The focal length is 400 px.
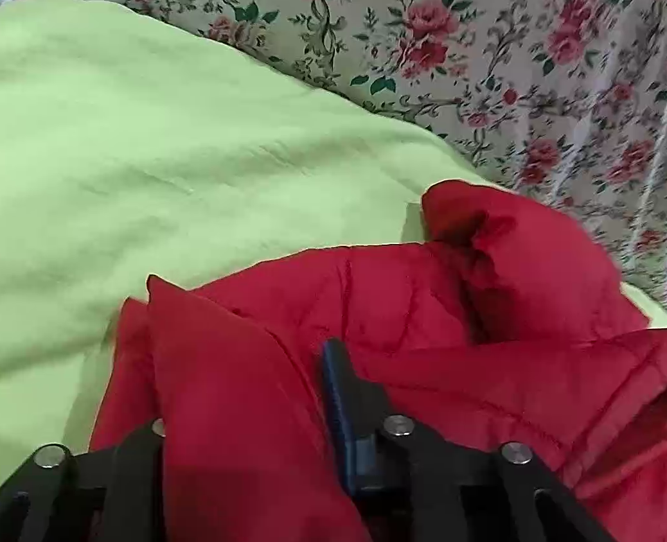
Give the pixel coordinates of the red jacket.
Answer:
[428,342]

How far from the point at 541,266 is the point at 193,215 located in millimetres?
171

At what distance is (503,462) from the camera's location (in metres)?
0.071

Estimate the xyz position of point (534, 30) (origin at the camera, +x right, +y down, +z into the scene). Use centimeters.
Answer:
(13.6, -15.0, 19.8)

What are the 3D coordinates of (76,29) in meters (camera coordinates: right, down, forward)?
(-0.143, -0.138, 0.160)

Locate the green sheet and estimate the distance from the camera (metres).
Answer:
(42, 188), 0.140 metres

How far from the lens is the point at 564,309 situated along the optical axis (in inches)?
6.96

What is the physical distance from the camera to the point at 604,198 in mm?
313

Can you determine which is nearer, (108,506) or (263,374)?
(108,506)

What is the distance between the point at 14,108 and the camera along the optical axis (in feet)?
0.458

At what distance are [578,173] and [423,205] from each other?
17.8 cm

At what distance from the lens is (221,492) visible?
0.062m

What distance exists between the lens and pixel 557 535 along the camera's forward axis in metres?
0.053

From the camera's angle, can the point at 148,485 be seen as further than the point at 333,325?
No

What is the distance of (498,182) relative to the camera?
1.022ft

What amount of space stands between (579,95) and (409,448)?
0.923ft

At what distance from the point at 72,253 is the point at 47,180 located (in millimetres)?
39

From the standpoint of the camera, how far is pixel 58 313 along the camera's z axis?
0.448 feet

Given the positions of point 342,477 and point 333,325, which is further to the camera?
point 333,325
